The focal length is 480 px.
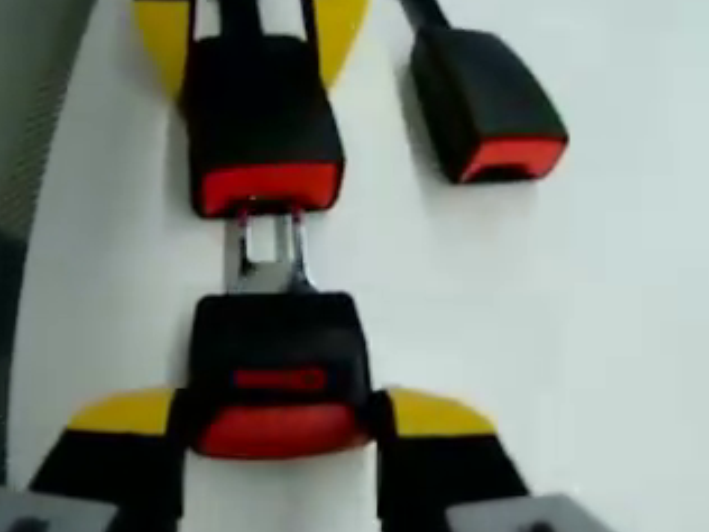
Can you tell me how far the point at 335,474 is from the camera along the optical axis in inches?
5.42

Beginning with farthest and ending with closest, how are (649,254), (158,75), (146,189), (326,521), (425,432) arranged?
1. (649,254)
2. (158,75)
3. (146,189)
4. (326,521)
5. (425,432)

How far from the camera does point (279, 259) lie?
0.158 meters

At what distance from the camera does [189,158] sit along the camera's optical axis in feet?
0.493

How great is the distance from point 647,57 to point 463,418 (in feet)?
1.054

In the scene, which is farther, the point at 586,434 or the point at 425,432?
the point at 586,434

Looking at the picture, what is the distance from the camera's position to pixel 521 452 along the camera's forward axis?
153mm

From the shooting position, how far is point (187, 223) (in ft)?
0.512

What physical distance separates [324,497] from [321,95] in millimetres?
133

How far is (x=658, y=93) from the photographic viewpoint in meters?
0.264

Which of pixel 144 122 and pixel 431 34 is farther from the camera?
pixel 431 34

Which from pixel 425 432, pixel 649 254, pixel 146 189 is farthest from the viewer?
pixel 649 254

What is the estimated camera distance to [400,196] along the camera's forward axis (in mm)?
181

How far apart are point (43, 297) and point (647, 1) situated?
49.7 cm

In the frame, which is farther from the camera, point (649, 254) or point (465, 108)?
point (649, 254)

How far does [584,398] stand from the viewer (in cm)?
16.7

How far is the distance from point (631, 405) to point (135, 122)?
23.5cm

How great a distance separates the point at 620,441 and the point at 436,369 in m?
0.091

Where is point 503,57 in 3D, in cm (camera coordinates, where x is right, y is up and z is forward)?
(7.1, 8.9, 19.2)

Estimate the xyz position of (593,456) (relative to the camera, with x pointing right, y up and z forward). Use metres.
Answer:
(0.095, -0.076, 0.158)

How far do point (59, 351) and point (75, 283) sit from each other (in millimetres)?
24

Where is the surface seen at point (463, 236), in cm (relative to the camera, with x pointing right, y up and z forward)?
(4.2, 1.0, 18.0)

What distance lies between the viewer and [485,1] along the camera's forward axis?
0.828ft
